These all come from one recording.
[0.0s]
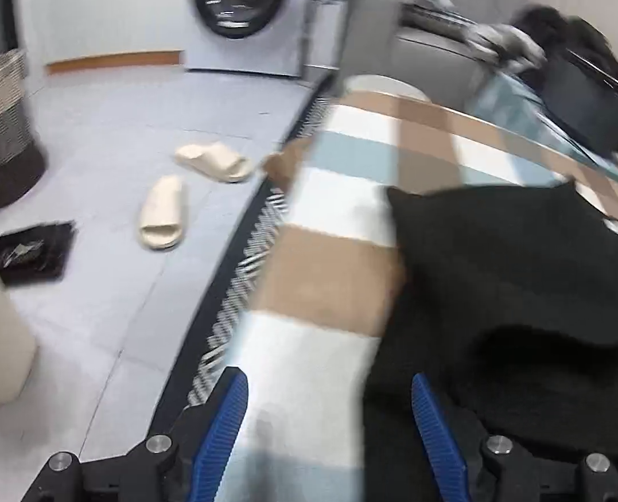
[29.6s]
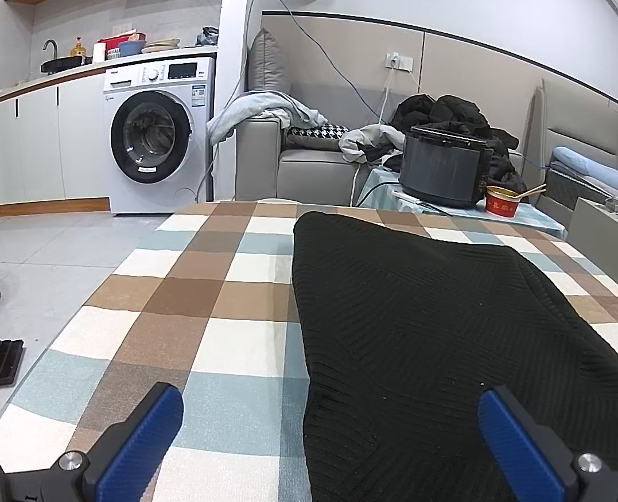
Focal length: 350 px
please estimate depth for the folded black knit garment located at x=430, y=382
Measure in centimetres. Maybe 22.1 cm.
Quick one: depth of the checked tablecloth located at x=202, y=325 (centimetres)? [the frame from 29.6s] Approximately 28.6 cm.
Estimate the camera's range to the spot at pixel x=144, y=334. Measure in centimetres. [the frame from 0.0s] Depth: 68.0 cm.
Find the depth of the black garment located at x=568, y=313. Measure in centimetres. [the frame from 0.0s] Maybe 17.4 cm.
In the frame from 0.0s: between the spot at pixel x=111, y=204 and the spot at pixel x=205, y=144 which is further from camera That's the spot at pixel x=205, y=144.
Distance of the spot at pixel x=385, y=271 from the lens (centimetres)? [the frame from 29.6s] Its depth is about 35.8 cm.
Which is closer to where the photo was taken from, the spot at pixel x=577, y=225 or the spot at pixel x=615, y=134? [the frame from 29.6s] Pretty sure it's the spot at pixel x=577, y=225.
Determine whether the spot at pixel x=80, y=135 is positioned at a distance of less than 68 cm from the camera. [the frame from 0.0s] no
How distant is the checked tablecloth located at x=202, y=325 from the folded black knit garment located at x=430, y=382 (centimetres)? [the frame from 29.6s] Best guess: 18.8 cm.
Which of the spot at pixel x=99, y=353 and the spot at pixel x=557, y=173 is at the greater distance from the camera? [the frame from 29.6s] The spot at pixel x=557, y=173 is the more distant one.
